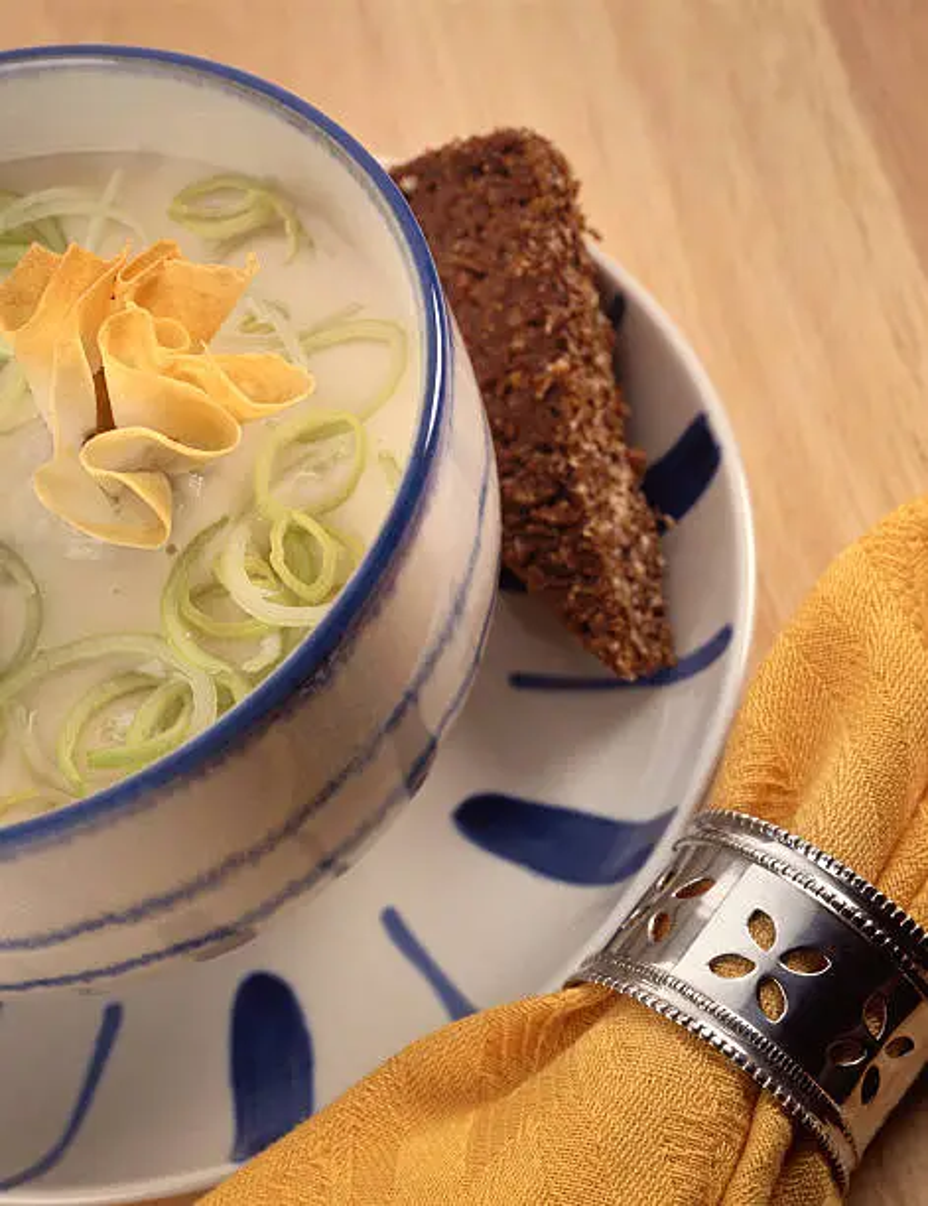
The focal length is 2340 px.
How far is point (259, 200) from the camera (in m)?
0.344
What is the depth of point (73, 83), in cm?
34.3
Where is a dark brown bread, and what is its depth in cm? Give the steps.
Location: (548, 387)
Endpoints: (473, 138), (631, 674)
Span in pixels = √((631 - 473)² + (674 - 138)²) = 559 px
Real span ≈ 8.8 cm
Distance from the camera = focal length × real span / span in pixels = 2340 × 8.8 / 559 = 36.8 cm
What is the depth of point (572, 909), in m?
0.350
